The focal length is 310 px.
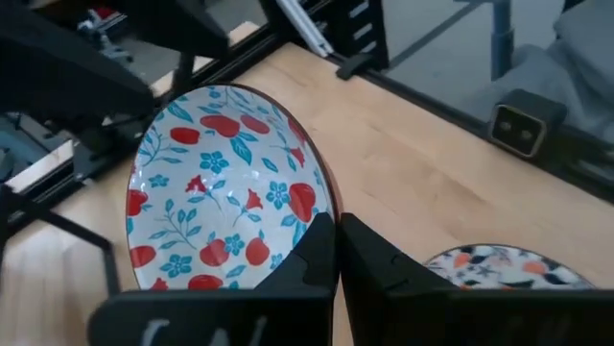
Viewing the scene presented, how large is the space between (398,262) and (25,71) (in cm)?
13.6

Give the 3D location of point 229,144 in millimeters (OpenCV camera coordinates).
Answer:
(-37, -15, 146)

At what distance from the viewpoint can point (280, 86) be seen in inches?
19.45

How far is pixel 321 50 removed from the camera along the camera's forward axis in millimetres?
503

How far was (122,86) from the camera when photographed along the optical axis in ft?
0.35

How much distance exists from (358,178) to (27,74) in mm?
277

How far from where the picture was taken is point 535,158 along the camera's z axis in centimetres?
27.4

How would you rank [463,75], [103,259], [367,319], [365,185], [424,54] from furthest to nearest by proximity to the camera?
1. [424,54]
2. [463,75]
3. [103,259]
4. [365,185]
5. [367,319]

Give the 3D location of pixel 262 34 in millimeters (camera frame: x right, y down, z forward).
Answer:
(-87, -264, 576)

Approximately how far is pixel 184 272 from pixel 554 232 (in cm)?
27.1

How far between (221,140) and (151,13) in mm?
69

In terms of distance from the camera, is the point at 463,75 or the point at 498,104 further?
the point at 463,75

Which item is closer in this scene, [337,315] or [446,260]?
[446,260]

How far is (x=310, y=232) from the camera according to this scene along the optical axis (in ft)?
0.29

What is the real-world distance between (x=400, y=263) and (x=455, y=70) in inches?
61.98

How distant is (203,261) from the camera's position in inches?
6.08

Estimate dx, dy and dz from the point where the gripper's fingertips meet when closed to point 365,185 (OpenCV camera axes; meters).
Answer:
(0.049, -0.010, 0.219)

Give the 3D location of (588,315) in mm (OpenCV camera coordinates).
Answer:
(31, 16, 34)

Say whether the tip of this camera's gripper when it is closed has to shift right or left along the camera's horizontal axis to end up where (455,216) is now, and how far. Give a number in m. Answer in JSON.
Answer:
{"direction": "right", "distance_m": 0.120}

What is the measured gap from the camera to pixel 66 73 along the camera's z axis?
0.11m

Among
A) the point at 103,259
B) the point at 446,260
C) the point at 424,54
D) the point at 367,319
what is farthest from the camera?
the point at 424,54

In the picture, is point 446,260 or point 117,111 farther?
point 446,260

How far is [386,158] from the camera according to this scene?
0.34m

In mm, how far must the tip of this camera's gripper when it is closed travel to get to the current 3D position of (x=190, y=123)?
88

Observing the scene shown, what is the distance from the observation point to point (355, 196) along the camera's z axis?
0.32 m

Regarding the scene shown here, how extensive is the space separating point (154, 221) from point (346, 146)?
25.3cm

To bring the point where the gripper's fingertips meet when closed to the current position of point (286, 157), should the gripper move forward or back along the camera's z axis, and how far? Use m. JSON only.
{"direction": "forward", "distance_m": 0.022}
